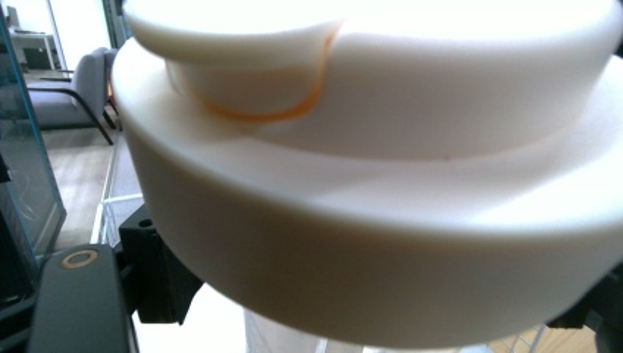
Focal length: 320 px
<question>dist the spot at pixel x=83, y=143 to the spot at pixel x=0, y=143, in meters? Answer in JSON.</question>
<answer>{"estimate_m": 2.0}</answer>
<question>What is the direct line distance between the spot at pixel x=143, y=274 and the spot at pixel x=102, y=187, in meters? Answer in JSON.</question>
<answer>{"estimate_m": 2.5}</answer>
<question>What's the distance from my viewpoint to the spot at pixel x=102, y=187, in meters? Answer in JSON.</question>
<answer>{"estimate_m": 2.2}</answer>
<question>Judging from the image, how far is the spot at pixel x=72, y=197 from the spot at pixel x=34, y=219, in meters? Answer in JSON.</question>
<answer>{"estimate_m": 0.7}</answer>
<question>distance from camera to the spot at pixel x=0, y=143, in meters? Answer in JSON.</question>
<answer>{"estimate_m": 1.2}</answer>
